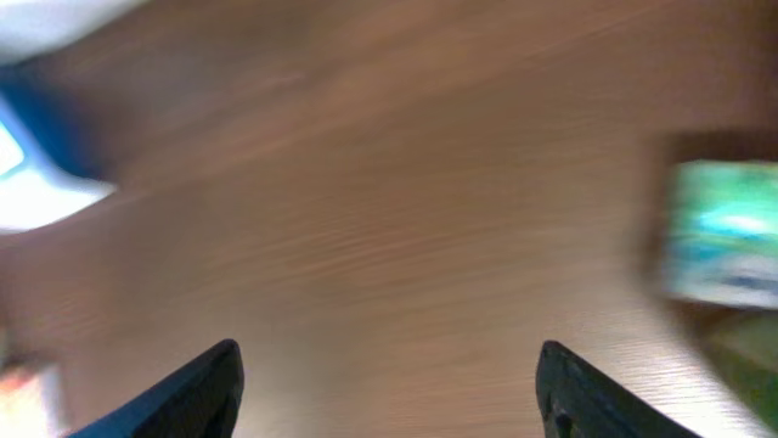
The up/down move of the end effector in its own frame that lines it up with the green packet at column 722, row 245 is 27 mm down.
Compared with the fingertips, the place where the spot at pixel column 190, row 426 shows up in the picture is lower.
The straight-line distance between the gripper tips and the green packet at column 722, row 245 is 209 mm.
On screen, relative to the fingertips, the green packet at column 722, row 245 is higher.
